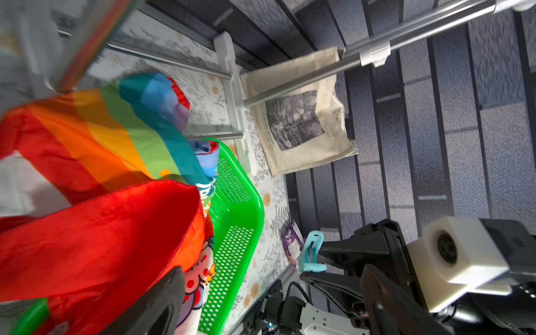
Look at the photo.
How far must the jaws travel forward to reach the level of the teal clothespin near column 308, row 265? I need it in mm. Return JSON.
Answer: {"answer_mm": 49}
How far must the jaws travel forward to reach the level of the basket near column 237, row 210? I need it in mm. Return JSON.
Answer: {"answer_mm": 339}
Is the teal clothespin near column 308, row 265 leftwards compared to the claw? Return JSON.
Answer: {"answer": false}
